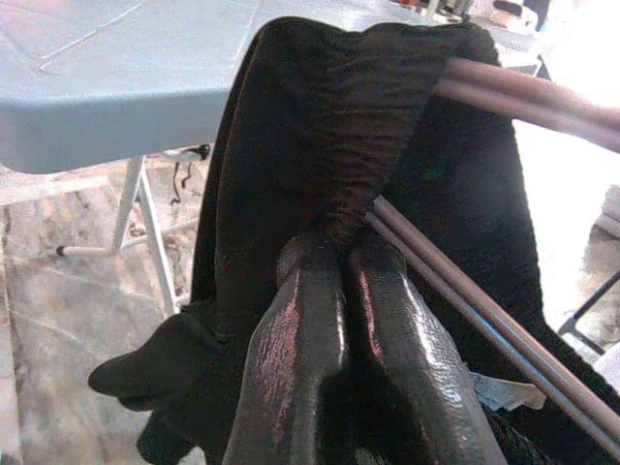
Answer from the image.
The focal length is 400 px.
The scene depth at the surface at (498, 208) is 0.089 m.
The scene depth at the surface at (511, 288) is 0.098 m.
distance from the surface at (268, 109) to the surface at (73, 306) is roughly 1.006 m
A string stretched from the surface at (381, 220) to the surface at (397, 98) would measure 0.027 m.
The image puts the surface at (397, 98) at a depth of 0.075 m.
Straight-line distance, the surface at (511, 288) to the surface at (120, 212): 0.774 m.
